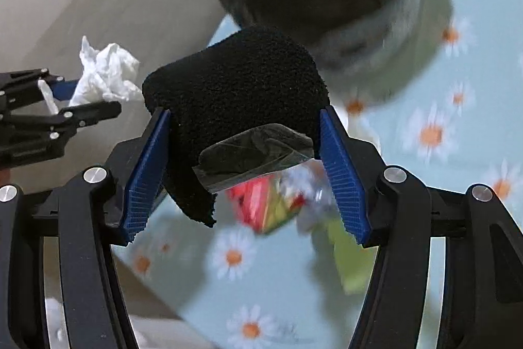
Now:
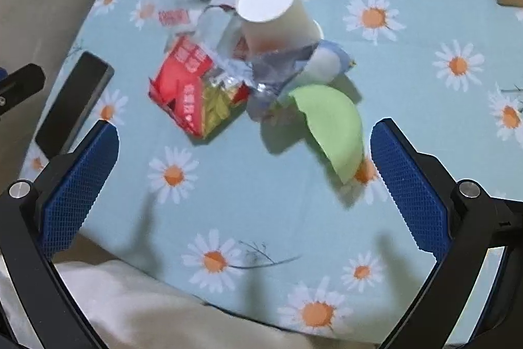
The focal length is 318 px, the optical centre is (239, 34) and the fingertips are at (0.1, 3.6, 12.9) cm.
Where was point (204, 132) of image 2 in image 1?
[264, 227]
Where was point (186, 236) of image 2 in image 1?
[233, 307]
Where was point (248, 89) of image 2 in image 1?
[303, 199]
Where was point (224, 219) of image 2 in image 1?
[267, 299]
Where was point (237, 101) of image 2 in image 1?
[294, 206]
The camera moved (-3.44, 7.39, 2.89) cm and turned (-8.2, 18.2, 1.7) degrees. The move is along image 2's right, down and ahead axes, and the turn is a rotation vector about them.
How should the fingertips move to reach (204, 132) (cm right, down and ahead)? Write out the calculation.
Same point in image 1: (264, 227)
Lens distortion: too large to triangulate
Estimated depth ≈ 29.8 cm
Right of the camera ≈ -3.5 cm
Down from the camera ≈ 9.5 cm
Offset = (right, down, depth) - fingertips = (-3.5, 9.5, 29.8) - (0.1, 3.6, 12.9) = (-3.6, 5.9, 16.9) cm
Between the fingers? no
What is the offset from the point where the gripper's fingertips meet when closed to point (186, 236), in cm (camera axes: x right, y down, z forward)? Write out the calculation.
Same point in image 1: (233, 307)
Lens distortion: too large to triangulate
Estimated depth ≈ 25.3 cm
Right of the camera ≈ -5.0 cm
Down from the camera ≈ 19.1 cm
Offset = (right, down, depth) - fingertips = (-5.0, 19.1, 25.3) - (0.1, 3.6, 12.9) = (-5.1, 15.5, 12.4) cm
Between the fingers? no
